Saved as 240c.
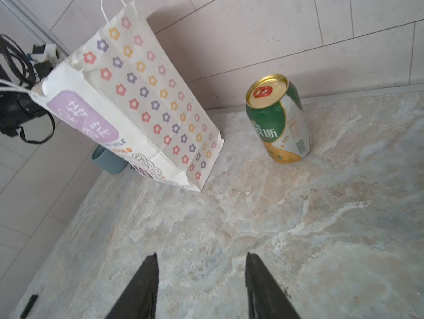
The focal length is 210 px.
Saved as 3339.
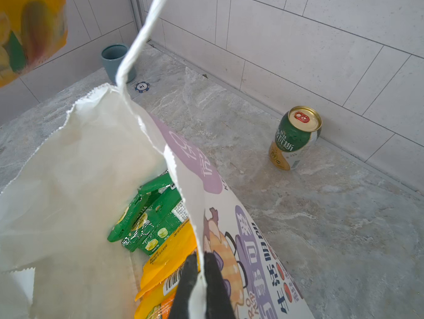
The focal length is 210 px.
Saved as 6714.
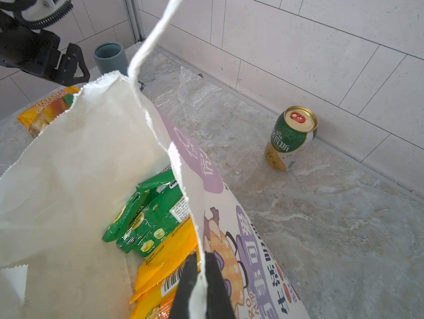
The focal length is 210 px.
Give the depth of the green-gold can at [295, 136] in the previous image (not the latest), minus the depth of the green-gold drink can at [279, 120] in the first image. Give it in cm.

9.3 cm

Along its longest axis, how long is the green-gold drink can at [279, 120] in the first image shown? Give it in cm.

12.2 cm

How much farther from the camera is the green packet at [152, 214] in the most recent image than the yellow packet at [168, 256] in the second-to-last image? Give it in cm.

4.5 cm

